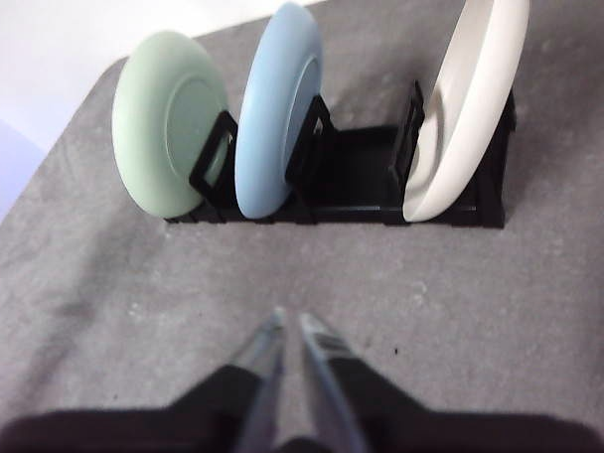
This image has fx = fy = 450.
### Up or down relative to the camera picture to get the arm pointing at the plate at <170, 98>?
up

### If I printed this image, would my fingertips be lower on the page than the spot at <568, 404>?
no

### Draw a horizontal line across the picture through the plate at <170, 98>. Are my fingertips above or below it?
below

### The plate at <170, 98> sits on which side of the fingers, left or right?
left

